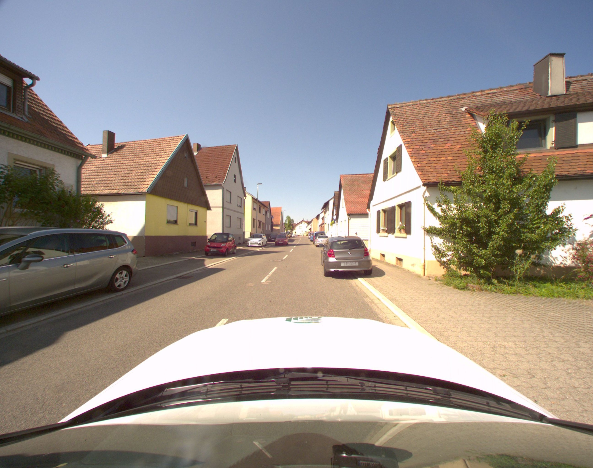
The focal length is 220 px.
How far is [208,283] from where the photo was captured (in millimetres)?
7151

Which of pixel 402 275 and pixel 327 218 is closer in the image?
pixel 402 275

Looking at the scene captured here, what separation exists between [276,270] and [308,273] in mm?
1554

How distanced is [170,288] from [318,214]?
62704 millimetres

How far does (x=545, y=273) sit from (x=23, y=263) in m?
12.4

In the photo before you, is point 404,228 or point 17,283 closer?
point 17,283

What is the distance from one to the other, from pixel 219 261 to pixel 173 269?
10.6ft

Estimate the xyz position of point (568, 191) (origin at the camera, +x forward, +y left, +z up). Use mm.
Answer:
(6512, -7851, 1205)

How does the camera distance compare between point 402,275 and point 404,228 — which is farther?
point 404,228

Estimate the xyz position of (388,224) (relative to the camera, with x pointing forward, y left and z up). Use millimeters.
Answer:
(11207, -4413, 433)

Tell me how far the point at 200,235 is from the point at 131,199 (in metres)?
6.51

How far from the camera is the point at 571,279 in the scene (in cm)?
594

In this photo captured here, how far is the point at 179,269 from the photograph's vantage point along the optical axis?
9.69 m

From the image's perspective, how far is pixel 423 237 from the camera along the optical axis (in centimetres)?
763

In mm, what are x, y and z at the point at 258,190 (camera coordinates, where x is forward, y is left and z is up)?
(30936, 5905, 5752)

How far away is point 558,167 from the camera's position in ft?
21.4

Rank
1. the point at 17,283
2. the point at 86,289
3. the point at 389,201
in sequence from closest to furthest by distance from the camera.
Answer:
the point at 17,283 < the point at 86,289 < the point at 389,201

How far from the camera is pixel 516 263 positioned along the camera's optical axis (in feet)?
18.9

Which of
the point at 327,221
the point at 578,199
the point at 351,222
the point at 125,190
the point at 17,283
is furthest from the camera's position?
the point at 327,221

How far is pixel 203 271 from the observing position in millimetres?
9438

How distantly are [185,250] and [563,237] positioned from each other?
61.8 ft

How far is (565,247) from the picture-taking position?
246 inches

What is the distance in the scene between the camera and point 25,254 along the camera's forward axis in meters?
3.91
